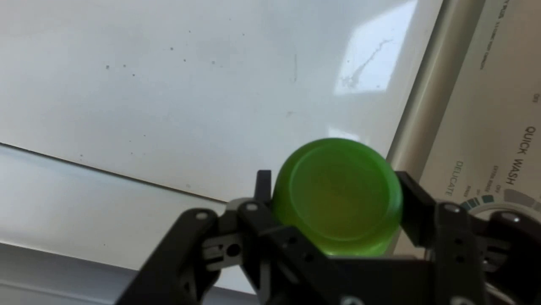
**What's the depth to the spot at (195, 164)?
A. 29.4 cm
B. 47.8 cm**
A

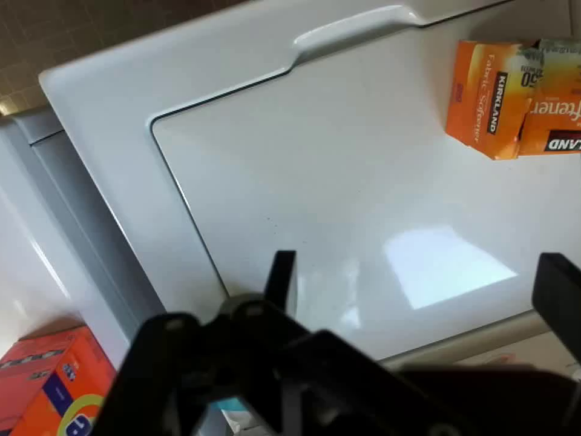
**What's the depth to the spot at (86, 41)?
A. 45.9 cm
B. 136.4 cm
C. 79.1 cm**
B

